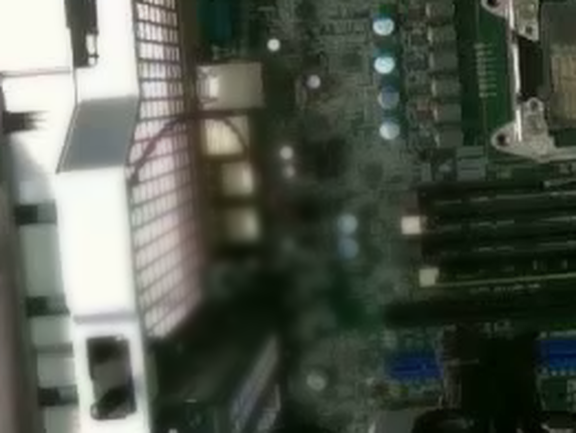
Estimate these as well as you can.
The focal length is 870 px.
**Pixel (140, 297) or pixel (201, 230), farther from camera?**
Pixel (201, 230)

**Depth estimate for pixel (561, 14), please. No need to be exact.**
Roughly 13 in

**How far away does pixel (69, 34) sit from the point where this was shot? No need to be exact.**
Roughly 9 in

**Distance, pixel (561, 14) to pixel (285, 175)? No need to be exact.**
Roughly 5 in

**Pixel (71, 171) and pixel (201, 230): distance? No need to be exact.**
Roughly 5 in

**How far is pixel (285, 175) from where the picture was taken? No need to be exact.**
Roughly 14 in

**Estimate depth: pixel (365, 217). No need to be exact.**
Roughly 14 in

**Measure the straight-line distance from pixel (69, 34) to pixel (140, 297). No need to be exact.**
Roughly 3 in

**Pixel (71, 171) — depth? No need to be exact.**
Roughly 8 in

